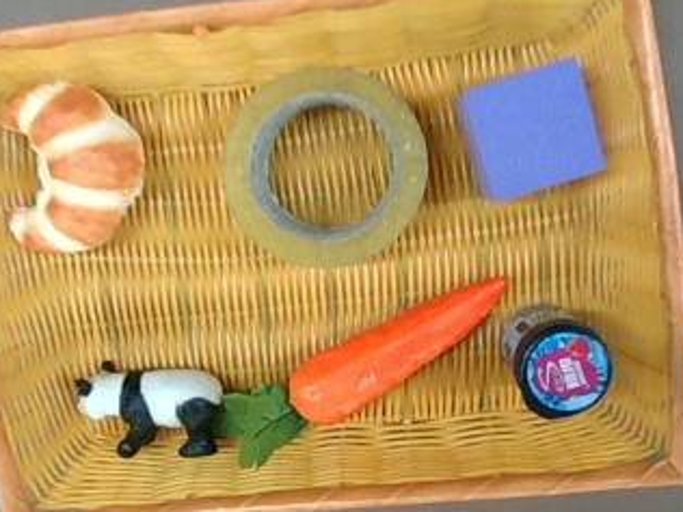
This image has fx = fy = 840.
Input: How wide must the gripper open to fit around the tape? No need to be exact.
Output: 11 centimetres
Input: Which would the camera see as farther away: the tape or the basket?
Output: The basket
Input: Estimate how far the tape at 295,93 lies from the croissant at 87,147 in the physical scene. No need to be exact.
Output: 12 centimetres
